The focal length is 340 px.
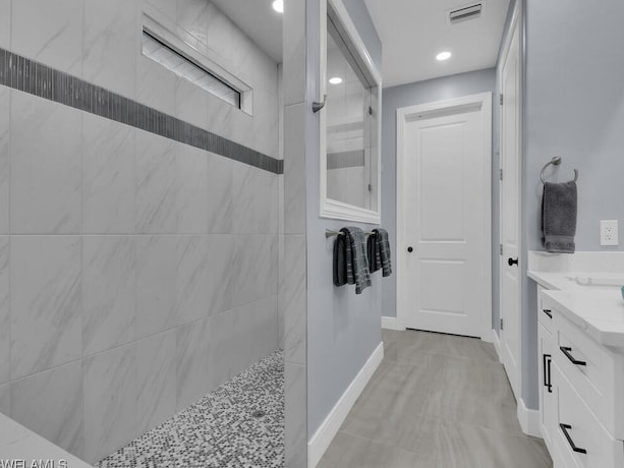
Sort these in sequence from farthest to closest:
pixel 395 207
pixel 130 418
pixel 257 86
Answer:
pixel 395 207 → pixel 257 86 → pixel 130 418

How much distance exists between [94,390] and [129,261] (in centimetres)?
60

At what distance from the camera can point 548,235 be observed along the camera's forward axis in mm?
1682

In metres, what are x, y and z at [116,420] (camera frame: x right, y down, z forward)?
(-0.93, 0.89, 1.63)

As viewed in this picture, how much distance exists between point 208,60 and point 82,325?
5.92ft

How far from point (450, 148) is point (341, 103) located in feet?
6.15

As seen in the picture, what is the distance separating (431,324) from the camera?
356 centimetres

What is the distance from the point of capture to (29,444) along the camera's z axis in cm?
66

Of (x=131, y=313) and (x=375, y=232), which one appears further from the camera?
(x=375, y=232)

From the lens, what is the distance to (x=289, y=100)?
4.98 ft

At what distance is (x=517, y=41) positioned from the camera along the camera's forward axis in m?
2.02

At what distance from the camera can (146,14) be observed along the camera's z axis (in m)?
1.85

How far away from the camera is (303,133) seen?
149 cm

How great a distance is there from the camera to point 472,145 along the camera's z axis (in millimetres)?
3351

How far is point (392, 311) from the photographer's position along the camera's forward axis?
12.1 feet

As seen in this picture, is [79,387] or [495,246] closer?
[79,387]

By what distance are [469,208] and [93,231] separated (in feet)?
10.3

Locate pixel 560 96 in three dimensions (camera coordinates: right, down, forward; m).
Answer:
(1.27, -0.70, 1.72)

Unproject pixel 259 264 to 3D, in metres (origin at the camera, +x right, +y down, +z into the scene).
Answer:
(-0.44, 0.25, 2.81)

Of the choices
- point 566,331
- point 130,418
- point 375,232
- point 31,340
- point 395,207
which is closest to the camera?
point 566,331

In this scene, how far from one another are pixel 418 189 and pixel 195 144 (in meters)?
2.36

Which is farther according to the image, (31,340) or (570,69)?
(570,69)

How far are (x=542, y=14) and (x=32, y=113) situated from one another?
240 centimetres
